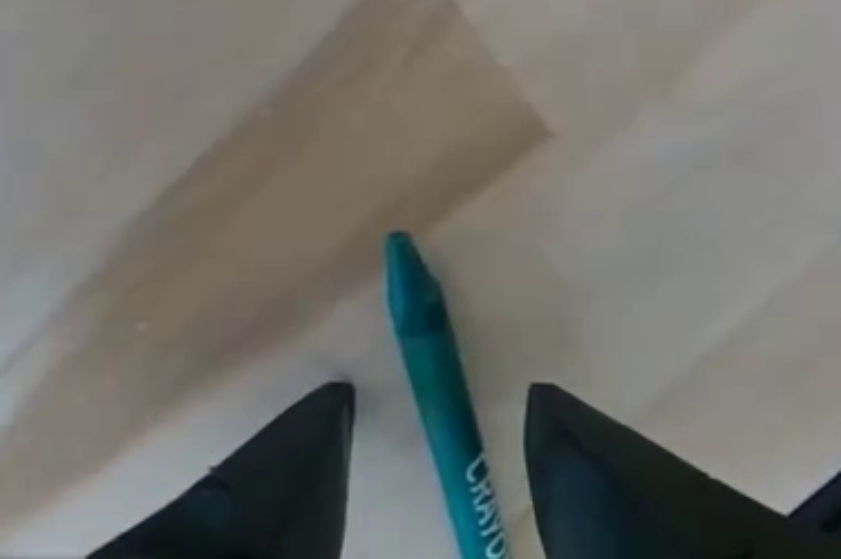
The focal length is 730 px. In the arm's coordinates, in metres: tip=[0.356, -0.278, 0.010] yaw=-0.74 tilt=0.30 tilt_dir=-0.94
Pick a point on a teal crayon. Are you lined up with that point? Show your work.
Teal crayon: pixel (450, 448)
Spot straight below the gripper: (443, 423)
Offset right in the image ≈ 0.001 m
Offset up in the image ≈ -0.002 m
Image right, in the arm's axes = (cos(yaw), sin(yaw)) = (cos(-0.74), sin(-0.74)) = (0.738, -0.674)
Image up, in the arm's axes = (-sin(yaw), cos(yaw)) = (0.674, 0.738)
Move = offset right · image right + offset up · image up = 0.001 · (0.738, -0.674) + (-0.002) · (0.674, 0.738) = (-0.001, -0.002) m
New position = tip + move = (0.356, -0.278) + (-0.001, -0.002) = (0.355, -0.280) m
Length of the move = √((-0.001)² + (-0.002)²) = 0.002 m
Lined up (within 0.02 m)? 0.002 < 0.02, so yes
